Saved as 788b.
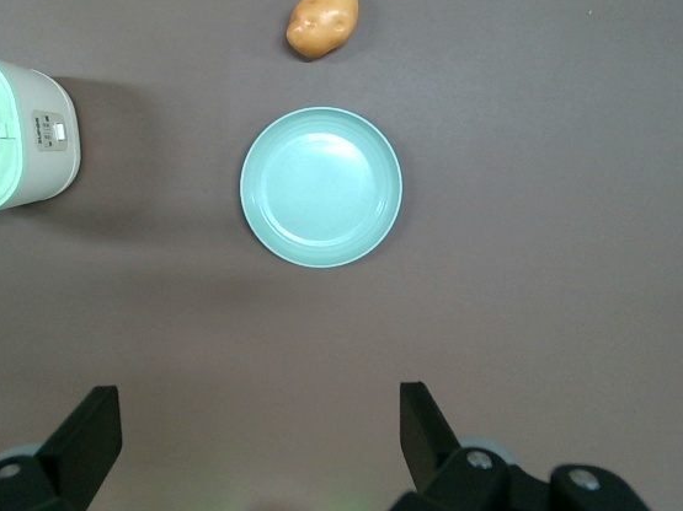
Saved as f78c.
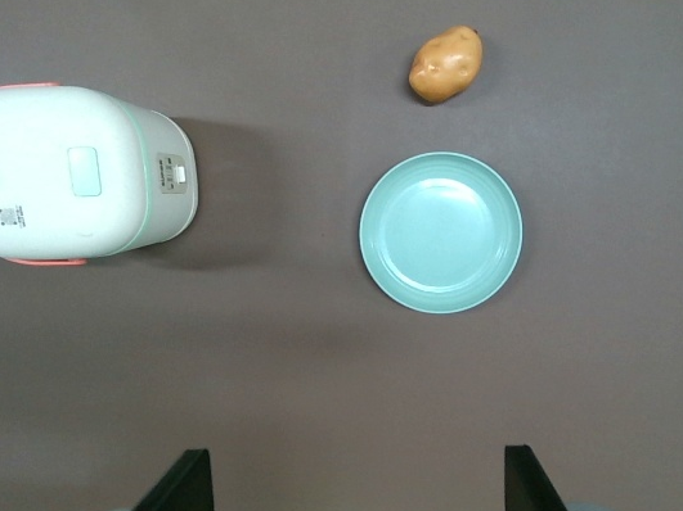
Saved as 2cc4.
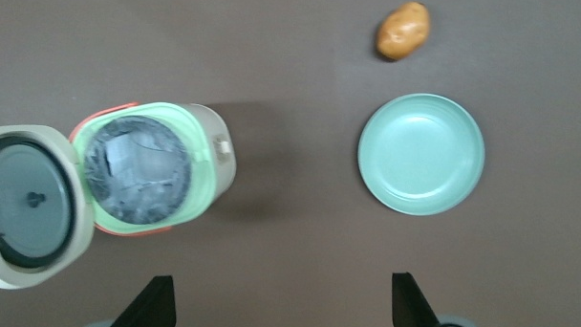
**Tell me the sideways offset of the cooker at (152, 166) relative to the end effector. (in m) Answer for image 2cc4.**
0.188 to the left

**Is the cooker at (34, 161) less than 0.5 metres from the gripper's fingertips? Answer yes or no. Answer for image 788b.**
Yes.

